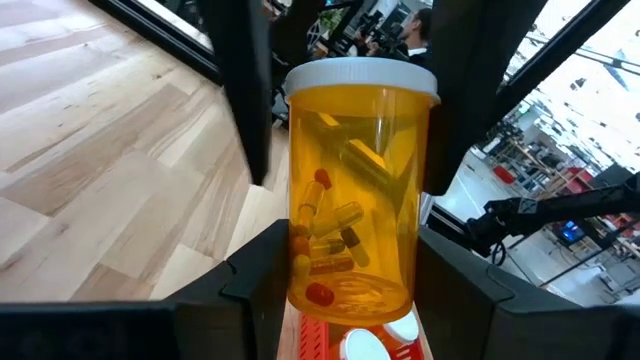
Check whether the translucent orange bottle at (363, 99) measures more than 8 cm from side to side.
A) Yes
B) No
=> B
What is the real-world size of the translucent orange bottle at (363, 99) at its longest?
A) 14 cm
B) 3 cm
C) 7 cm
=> C
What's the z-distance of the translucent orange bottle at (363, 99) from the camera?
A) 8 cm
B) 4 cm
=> A
